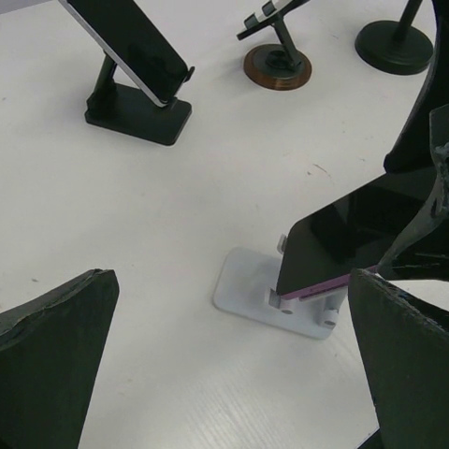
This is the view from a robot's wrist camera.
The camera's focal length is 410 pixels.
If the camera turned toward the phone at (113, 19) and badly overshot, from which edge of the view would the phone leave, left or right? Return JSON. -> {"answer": "right"}
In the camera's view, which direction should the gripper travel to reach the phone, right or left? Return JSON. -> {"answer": "left"}
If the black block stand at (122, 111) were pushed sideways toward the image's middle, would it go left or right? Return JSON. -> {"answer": "right"}
